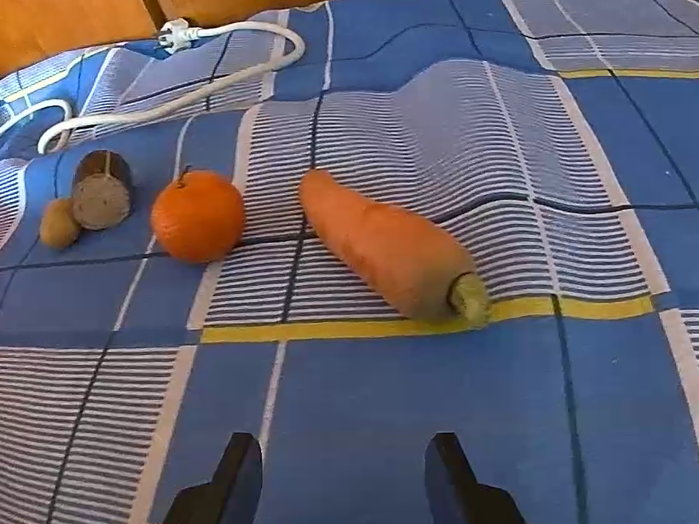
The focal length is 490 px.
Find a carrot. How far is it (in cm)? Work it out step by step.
Location: (413, 263)
Endpoints: (365, 282), (423, 216)
Size in pixels = sqrt((423 - 365)^2 + (282 - 216)^2) = 88 px
Physical size: about 2.8 cm
Distance = focal length * physical size / size in pixels = 490 * 2.8 / 88 = 15.6 cm
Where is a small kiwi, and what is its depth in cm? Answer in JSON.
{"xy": [57, 230], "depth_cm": 22.6}
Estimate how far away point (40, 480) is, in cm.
15.3
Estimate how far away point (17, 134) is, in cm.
35.6
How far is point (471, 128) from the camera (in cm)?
19.8
